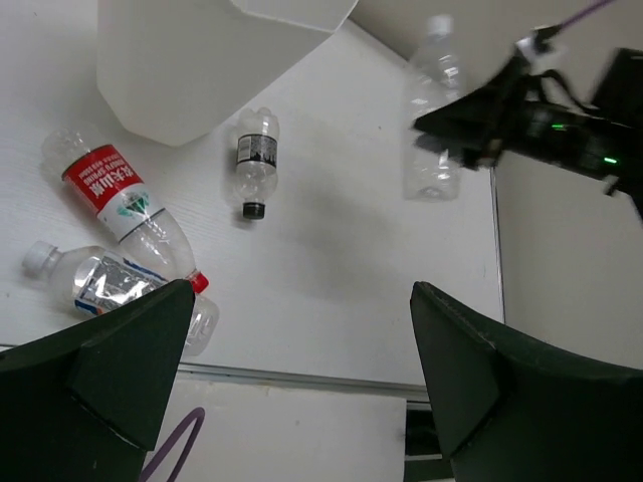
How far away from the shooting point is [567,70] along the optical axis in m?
0.894

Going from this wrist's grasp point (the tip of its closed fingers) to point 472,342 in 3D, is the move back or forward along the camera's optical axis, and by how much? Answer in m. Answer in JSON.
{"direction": "back", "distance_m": 0.059}

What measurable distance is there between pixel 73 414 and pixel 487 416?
0.085m

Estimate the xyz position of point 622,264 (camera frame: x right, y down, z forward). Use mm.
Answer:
(631, 41, 797)

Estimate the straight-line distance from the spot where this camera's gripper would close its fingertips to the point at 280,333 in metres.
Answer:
0.427

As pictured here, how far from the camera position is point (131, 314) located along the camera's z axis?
0.344 feet

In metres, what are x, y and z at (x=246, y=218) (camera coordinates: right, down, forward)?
(-0.094, -0.037, 0.551)

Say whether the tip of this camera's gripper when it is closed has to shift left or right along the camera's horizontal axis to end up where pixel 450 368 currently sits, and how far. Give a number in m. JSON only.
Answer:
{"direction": "right", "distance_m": 0.042}

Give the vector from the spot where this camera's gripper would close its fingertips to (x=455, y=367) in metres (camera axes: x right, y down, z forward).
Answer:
(0.042, 0.015, -0.047)

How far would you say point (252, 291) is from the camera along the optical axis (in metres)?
0.549

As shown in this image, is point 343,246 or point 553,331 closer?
point 343,246

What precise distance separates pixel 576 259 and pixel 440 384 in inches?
36.87

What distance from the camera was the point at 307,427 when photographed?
546 mm

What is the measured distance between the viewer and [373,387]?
25.11 inches

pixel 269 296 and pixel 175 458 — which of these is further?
pixel 269 296

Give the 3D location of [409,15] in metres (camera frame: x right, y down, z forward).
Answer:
(0.197, -0.474, 0.807)

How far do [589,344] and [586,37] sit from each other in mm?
638

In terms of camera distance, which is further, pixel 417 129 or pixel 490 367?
pixel 417 129

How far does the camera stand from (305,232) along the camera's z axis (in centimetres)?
62.4

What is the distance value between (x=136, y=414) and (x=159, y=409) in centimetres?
1.7

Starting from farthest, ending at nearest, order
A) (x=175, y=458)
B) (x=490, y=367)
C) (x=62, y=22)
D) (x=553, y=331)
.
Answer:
(x=553, y=331), (x=62, y=22), (x=175, y=458), (x=490, y=367)

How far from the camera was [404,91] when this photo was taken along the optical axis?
85.9cm

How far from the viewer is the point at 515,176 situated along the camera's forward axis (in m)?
1.054

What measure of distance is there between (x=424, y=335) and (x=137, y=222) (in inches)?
14.72

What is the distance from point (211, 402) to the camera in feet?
1.573

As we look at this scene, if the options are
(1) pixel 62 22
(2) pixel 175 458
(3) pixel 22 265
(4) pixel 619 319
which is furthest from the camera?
(4) pixel 619 319

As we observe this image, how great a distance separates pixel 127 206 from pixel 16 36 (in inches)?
9.56
